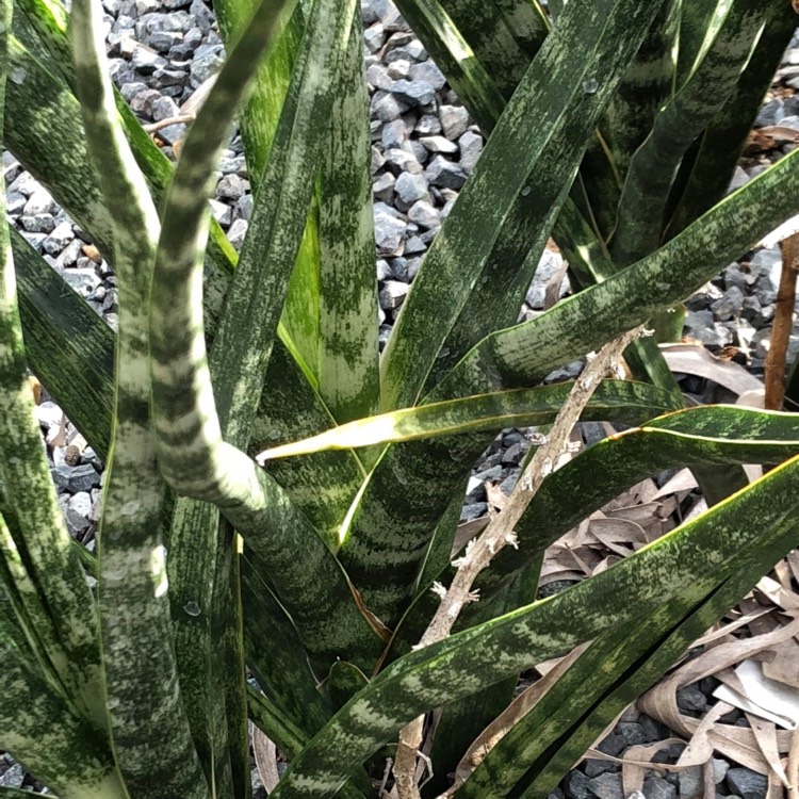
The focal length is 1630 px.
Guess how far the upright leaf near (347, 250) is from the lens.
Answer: 1167 mm.
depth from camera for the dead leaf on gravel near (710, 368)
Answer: 1629 mm.
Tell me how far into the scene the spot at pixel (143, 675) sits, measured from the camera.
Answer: 974 mm.
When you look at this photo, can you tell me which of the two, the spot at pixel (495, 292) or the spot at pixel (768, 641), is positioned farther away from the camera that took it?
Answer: The spot at pixel (768, 641).
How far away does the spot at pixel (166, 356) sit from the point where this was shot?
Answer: 801 mm.
